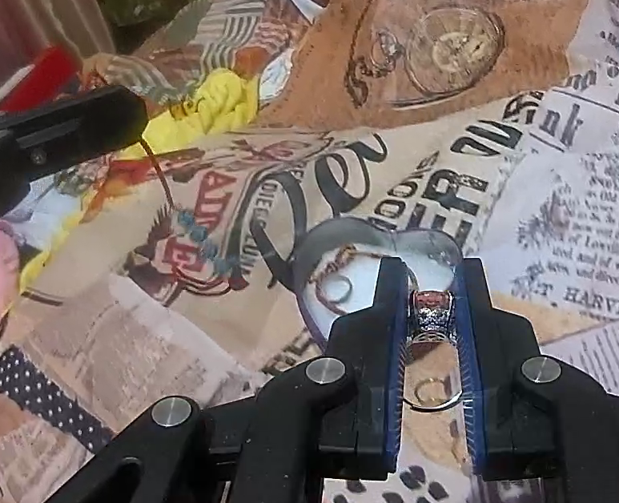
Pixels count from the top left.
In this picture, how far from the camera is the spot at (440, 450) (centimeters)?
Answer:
Depth: 23.0 centimeters.
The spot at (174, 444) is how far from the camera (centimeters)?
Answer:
Roughly 7.1 centimeters.
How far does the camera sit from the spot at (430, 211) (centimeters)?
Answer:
About 33.0 centimeters from the camera.
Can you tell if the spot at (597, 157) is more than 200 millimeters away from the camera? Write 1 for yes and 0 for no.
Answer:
1
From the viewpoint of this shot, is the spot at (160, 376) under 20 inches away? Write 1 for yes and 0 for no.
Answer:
1
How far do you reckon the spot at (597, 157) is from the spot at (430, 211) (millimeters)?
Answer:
About 127 millimeters, straight-line.
